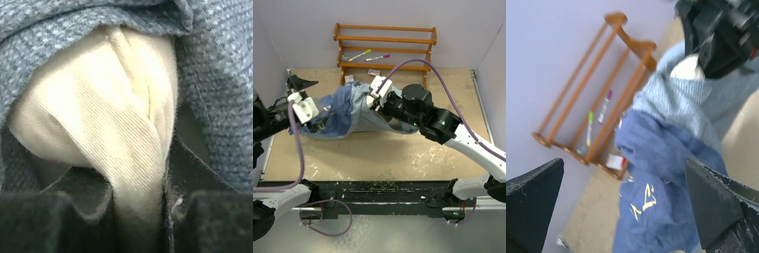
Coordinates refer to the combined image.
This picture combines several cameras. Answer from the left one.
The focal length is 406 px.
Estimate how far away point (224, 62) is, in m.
0.10
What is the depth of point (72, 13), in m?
0.10
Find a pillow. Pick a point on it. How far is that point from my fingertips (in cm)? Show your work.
Where the fingertips would meet: at (140, 120), depth ≈ 15.0 cm
Pillow: at (116, 103), depth ≈ 8.8 cm
Forward = object depth - fingertip depth = 8.8 - 15.0 = -6.2 cm
Right of the fingertips ≈ -0.5 cm
Down from the fingertips ≈ -1.0 cm
Straight-line distance = √(forward² + right² + down²) = √((-6.2)² + (-0.5)² + (-1.0)²) = 6.3 cm
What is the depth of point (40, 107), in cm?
9.1
